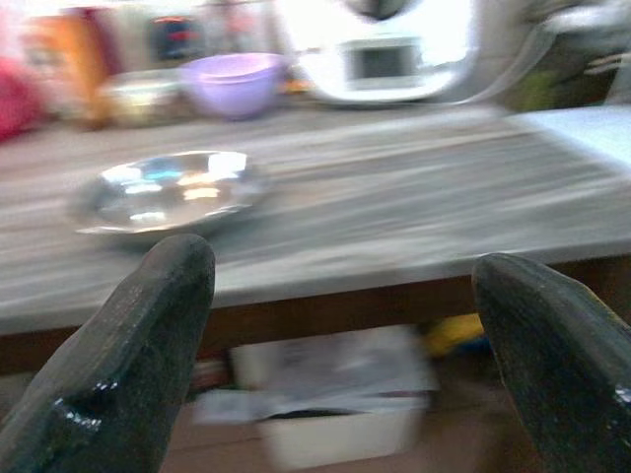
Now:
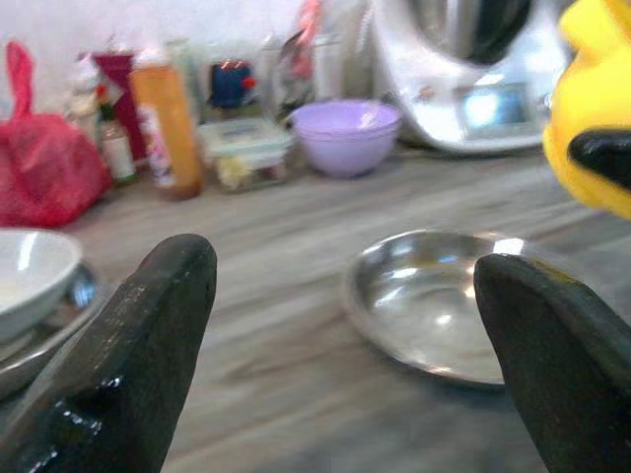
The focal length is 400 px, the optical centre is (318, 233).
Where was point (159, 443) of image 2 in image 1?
on the gripper
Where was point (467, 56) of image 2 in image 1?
[361, 11]
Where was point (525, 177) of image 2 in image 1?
[383, 124]
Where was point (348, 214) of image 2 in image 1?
[202, 145]
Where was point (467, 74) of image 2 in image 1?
[359, 29]
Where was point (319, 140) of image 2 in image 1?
[200, 84]
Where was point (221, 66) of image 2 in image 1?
[154, 21]
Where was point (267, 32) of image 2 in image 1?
out of view
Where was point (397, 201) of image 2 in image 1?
[251, 138]
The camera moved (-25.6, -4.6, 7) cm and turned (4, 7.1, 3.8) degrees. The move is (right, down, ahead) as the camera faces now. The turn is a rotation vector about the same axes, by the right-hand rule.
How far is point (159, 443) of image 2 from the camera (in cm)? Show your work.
Same point in image 1: it moves with the camera, so can't triangulate
Depth by eye ≈ 7.0 cm
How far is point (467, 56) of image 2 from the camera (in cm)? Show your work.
Same point in image 1: (361, 11)
Lens distortion: small
Without the rotation = (361, 11) rotated by (-4, -7.1, -3.8) degrees = (297, 46)
Shift in x = 297 − 467 = -170 px
Pixels from centre = 297 − 318 = -21 px
Depth = (focal length × move right − pixels from centre × move ahead) ÷ shift = (400 × (-25.6) − (-21) × 7) ÷ (-170) = (-10240 − (-147)) ÷ (-170) = -10093 ÷ (-170) = 59.4 cm
